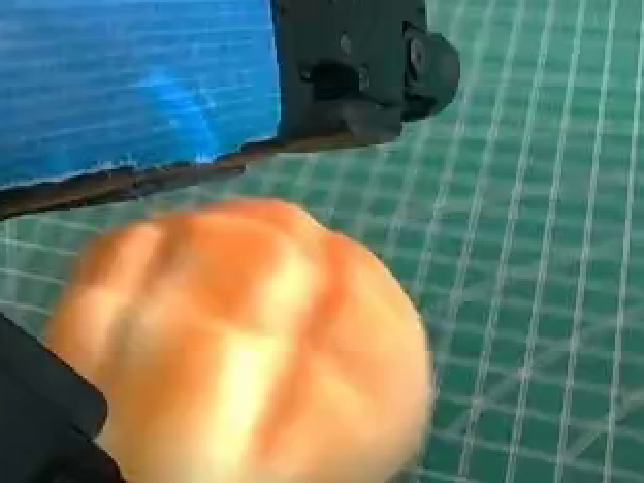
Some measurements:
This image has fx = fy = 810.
**What depth would a depth sensor at the camera report for the point at column 463, row 281? [inches]**
8.1 in

**What depth would a depth sensor at the camera report for the point at column 541, row 71? [inches]**
10.0 in

**What depth would a depth sensor at the camera report for the bread roll at column 244, row 362? [inches]**
5.5 in

**What depth would a depth sensor at the camera report for the point at column 463, row 34? [inches]**
10.6 in

**What depth would a depth sensor at the camera report for the point at column 368, row 444? [inches]**
5.7 in

**What depth would a depth sensor at the camera report for the point at column 461, row 465? [inches]**
6.8 in

**Does the point at column 312, row 267 lie beyond 10 in of the camera?**
no

